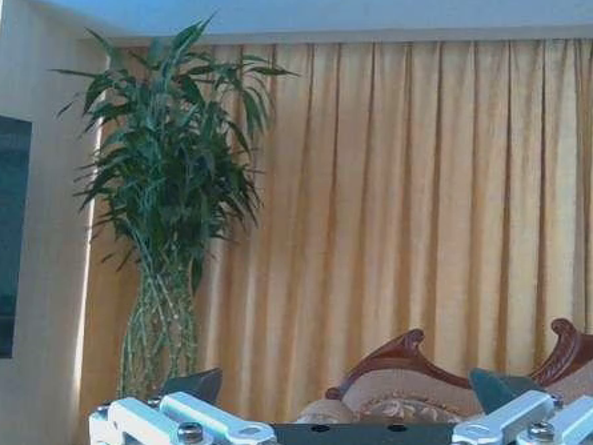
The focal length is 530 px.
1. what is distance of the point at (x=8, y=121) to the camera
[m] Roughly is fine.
2.15 meters.
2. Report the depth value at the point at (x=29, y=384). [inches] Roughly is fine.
99 inches.
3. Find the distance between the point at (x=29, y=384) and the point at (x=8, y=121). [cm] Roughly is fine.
124 centimeters.
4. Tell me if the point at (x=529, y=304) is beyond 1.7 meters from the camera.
Yes.
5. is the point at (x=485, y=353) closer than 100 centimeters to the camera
No.
